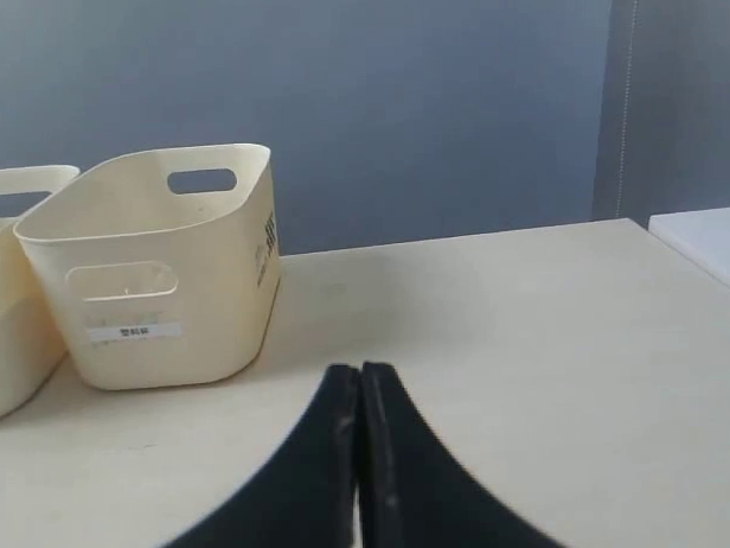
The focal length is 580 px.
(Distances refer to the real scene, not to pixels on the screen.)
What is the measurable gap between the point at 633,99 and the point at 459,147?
270mm

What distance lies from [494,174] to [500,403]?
598mm

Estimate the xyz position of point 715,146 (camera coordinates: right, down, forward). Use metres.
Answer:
(0.466, -0.170, 0.779)

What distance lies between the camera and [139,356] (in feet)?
1.527

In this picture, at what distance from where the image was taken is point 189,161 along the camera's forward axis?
631 mm

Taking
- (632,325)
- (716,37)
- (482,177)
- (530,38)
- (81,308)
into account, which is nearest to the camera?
(81,308)

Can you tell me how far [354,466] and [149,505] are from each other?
34.0 centimetres

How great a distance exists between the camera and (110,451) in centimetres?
42.8

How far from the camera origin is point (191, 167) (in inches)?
24.87

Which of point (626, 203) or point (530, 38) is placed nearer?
point (530, 38)

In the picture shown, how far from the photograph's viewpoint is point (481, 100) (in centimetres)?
90.7

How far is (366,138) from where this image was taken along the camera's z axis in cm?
91.8

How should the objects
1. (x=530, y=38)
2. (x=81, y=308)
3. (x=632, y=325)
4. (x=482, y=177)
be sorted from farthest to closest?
1. (x=482, y=177)
2. (x=530, y=38)
3. (x=632, y=325)
4. (x=81, y=308)

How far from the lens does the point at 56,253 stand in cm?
41.5

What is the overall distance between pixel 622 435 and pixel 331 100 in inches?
25.84

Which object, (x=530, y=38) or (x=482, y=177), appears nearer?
(x=530, y=38)

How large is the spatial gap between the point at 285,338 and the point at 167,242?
165 mm

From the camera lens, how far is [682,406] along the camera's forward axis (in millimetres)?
417

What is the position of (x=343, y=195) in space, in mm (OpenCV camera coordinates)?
(-36, -130, 956)

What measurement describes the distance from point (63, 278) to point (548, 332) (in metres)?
0.390

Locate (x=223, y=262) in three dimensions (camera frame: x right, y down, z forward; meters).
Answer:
(-0.107, -0.009, 0.442)

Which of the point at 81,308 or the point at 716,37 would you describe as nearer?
the point at 81,308

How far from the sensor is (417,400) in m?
0.446
